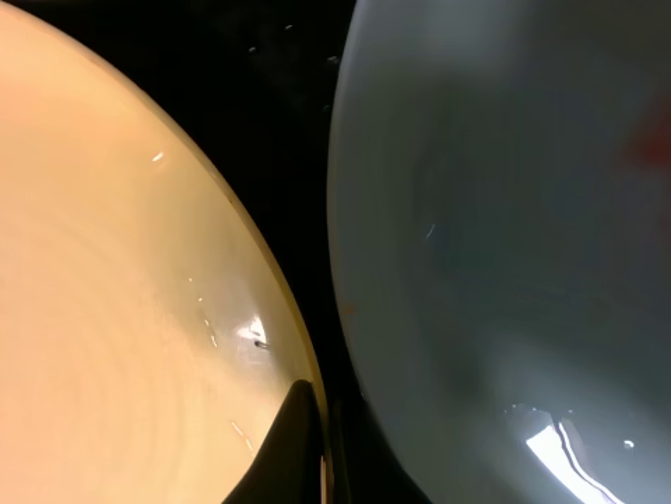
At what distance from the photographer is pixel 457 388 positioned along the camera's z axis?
9.6 centimetres

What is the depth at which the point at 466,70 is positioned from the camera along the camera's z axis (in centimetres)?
8.6

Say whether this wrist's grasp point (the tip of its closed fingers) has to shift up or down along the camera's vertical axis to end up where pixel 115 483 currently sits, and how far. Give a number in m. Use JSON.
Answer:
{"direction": "down", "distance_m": 0.026}

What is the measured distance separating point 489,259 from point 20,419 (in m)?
0.13

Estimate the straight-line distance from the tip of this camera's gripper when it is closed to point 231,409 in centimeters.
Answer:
2.2

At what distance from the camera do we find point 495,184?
91mm

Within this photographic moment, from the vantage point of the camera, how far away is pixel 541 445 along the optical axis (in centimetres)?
9.5

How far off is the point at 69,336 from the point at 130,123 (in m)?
0.06

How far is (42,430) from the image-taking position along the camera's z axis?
11.7 centimetres

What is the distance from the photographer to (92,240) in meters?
0.11

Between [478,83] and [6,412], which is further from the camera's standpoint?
[6,412]

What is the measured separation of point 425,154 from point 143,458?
10.0 centimetres

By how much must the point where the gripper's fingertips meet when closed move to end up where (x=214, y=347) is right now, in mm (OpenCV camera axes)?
(-23, -12, 10)

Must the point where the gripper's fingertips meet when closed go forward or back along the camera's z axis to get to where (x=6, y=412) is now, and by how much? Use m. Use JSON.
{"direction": "forward", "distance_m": 0.023}

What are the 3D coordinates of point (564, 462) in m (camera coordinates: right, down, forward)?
(0.047, 0.043, 0.095)

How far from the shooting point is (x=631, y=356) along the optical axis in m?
0.09

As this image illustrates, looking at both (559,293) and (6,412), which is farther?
(6,412)

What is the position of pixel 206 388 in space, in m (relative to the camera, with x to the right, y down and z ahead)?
(-0.031, 0.033, 0.107)

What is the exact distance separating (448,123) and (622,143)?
32mm

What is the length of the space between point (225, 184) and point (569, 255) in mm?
73

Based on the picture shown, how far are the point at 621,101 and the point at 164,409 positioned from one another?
118 mm

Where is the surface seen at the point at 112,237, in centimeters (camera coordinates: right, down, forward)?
(-5.3, -0.4, 10.5)

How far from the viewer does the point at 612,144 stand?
0.283 feet

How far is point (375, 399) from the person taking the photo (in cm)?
9.6

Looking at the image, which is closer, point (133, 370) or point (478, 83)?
point (478, 83)
